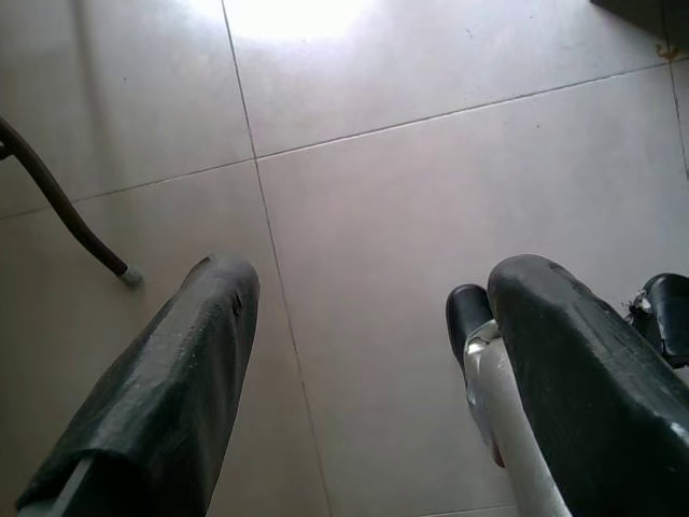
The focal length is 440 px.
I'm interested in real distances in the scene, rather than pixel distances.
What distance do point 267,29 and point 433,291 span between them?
465 mm

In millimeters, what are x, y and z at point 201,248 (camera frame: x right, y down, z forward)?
(-228, -14, 684)

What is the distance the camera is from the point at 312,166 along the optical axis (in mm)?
659

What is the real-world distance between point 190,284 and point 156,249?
66.6 cm

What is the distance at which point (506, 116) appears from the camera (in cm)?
62.9

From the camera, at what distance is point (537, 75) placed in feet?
2.044

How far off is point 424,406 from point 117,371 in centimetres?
64.7

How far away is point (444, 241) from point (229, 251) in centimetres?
33.0

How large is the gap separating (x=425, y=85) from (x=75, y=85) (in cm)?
54.4

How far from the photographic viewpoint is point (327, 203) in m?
0.660

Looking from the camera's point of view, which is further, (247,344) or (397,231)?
(397,231)

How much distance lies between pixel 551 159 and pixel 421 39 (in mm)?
259

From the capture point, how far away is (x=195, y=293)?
7.7 cm

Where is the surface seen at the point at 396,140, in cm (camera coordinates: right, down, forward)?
(7.4, -17.3, 64.4)

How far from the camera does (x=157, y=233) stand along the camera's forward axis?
2.253ft

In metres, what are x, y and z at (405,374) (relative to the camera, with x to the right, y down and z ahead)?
(0.088, 0.177, 0.656)

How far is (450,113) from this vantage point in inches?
25.02

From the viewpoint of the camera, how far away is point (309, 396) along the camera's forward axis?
2.213ft

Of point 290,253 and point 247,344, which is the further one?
point 290,253

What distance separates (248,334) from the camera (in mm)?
93
